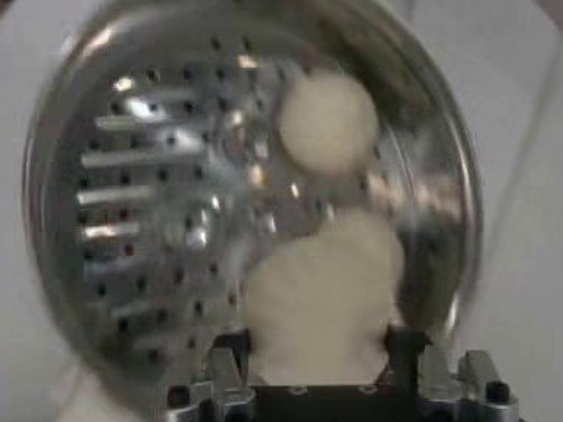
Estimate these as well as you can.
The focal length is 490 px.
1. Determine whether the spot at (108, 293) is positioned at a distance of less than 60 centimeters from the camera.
yes
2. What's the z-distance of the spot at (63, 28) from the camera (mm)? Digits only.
472
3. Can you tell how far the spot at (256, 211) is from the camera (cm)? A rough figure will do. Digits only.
36
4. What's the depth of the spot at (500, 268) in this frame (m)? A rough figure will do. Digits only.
0.62
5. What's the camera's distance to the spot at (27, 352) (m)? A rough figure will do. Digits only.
0.42
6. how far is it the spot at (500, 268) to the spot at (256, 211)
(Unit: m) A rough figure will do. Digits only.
0.40
